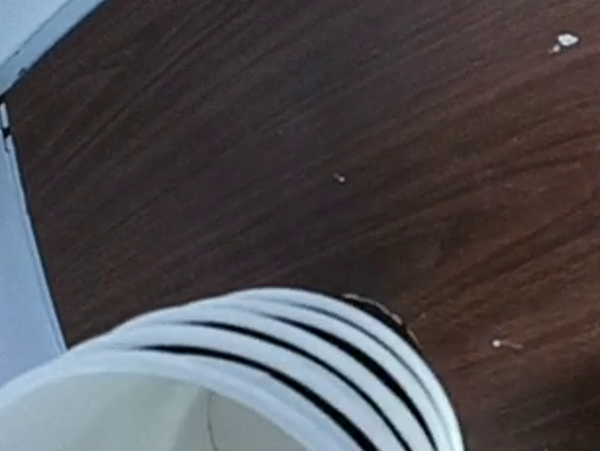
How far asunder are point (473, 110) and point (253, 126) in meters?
0.120

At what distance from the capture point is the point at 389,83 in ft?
1.028

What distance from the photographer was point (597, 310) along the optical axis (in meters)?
0.263

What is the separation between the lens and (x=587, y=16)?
0.871 ft

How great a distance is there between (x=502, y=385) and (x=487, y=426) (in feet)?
0.071

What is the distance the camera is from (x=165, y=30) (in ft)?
1.268

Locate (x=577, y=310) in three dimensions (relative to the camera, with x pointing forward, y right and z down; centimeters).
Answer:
(26.7, 12.0, 3.7)

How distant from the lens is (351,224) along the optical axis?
1.058ft

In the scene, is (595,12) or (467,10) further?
(467,10)

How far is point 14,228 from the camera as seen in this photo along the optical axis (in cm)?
46.8

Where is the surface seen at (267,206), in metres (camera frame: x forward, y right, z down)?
(0.347, -0.017, -0.010)

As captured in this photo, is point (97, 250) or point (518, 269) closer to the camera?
point (518, 269)

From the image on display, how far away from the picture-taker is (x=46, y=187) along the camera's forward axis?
0.440 meters

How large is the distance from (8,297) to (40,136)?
121mm

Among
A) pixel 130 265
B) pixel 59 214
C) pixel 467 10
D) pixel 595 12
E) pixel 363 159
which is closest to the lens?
pixel 595 12

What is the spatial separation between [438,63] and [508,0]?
4.5 centimetres

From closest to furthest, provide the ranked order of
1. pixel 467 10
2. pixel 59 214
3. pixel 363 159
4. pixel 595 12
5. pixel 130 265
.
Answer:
pixel 595 12 → pixel 467 10 → pixel 363 159 → pixel 130 265 → pixel 59 214

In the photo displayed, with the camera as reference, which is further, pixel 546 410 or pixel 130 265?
pixel 130 265

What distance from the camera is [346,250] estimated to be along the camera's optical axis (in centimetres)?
32.4

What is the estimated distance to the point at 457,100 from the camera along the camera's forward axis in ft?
0.970

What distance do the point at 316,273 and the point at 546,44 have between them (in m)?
0.157

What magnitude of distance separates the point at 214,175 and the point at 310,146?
62 mm

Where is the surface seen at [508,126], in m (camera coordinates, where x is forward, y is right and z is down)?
(0.284, 0.093, -0.046)
